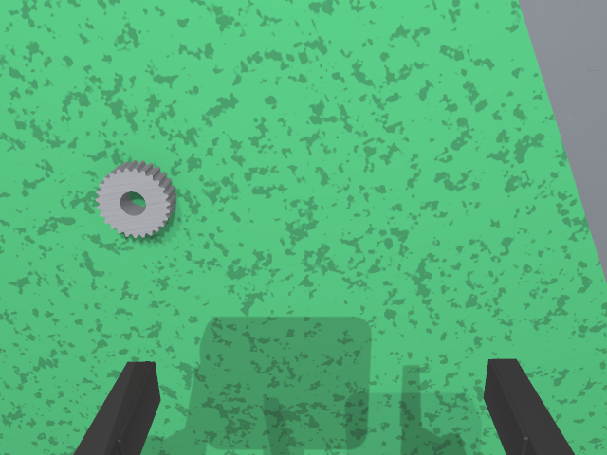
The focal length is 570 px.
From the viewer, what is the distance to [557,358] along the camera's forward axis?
0.897 ft

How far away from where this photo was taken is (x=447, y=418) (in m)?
0.288

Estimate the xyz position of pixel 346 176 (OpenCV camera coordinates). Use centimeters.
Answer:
(1.8, -2.2, 24.0)

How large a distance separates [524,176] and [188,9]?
0.501 feet

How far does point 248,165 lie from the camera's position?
239 mm

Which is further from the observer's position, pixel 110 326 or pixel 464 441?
pixel 464 441

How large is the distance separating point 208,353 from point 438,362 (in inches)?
4.42

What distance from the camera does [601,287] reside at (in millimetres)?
258

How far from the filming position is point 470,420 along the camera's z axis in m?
0.288

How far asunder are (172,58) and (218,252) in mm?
85

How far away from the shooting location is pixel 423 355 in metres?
0.274

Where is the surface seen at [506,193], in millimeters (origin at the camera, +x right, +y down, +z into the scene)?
(88, -15, 242)

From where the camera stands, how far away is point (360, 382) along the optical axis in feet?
0.919

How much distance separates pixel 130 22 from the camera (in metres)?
0.219

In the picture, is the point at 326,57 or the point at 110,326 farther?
the point at 110,326

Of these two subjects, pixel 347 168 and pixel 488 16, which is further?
pixel 347 168

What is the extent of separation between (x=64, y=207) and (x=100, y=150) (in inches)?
1.25
